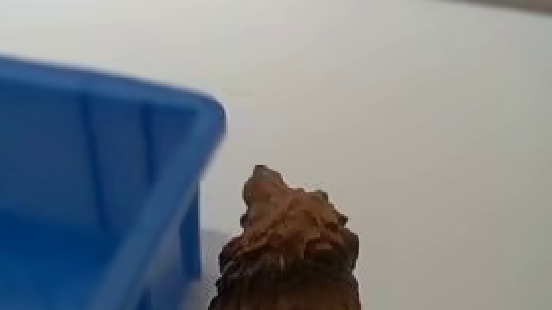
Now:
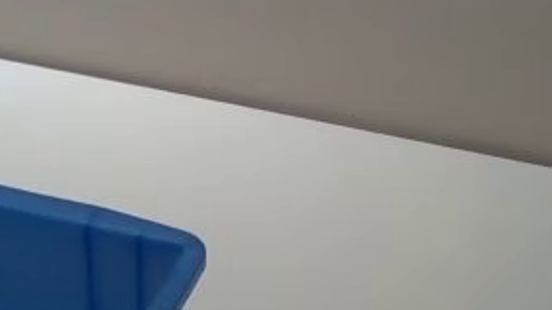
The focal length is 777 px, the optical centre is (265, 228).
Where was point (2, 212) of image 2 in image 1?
out of view
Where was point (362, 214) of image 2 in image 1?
[394, 82]
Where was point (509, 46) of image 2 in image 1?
out of view
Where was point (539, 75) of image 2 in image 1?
out of view
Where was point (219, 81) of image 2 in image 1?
out of view
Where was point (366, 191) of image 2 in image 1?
[397, 57]
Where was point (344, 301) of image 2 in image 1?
[381, 176]
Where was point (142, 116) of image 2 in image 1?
out of view
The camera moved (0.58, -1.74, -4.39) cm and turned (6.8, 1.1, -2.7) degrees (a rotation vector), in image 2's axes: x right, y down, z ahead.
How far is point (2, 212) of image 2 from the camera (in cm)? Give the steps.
Match in image 1: out of view, so can't triangulate
Depth ≈ 33.2 cm
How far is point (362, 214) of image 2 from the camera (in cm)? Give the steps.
Match in image 1: (394, 82)
Lens distortion: small
Corrected for the turn = (394, 82) rotated by (-6.8, -1.1, 2.7) degrees = (381, 182)
Parallax in y = 182 − 214 = -32 px
Pixels from centre = 182 − 228 = -46 px
Depth = (focal length × move down − pixels from centre × move ahead) ÷ parallax = (777 × (-1.74) − (-46) × (-4.39)) ÷ (-32) = (-1351.98 − 201.94) ÷ (-32) = -1553.92 ÷ (-32) = 48.6 cm
